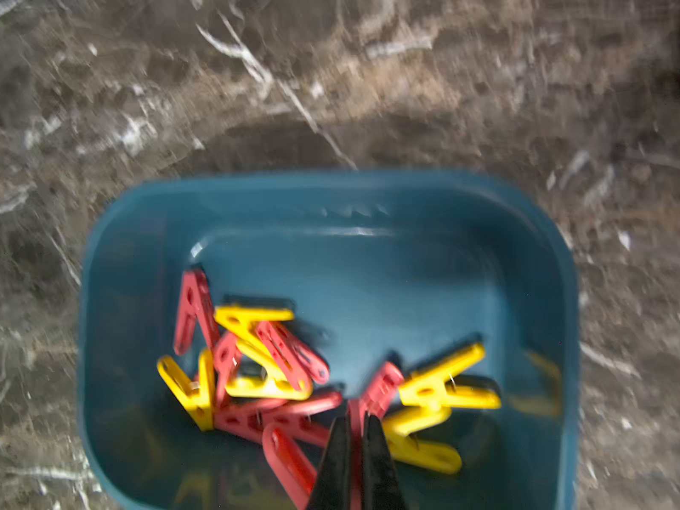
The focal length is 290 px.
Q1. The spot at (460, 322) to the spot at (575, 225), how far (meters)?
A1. 0.085 m

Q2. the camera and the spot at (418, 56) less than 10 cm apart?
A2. no

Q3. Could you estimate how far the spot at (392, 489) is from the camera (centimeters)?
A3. 6.2 cm

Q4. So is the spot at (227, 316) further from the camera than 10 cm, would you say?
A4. yes

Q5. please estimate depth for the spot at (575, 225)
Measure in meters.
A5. 0.162 m

